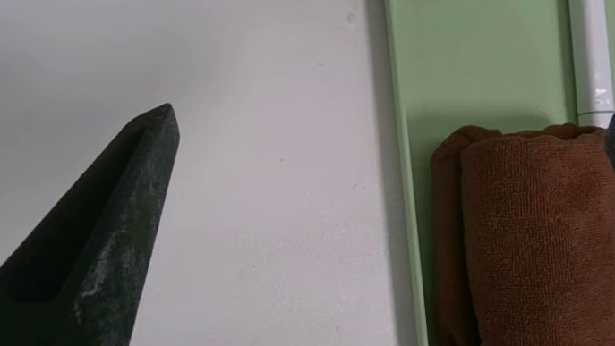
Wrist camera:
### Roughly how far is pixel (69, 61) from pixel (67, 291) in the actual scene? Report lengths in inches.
Around 7.8 inches, point to point.

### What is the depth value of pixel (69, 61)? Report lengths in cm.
Roughly 25.3 centimeters from the viewpoint.

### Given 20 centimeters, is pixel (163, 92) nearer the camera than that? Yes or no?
No

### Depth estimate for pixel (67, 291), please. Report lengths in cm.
Its depth is about 7.9 centimeters.

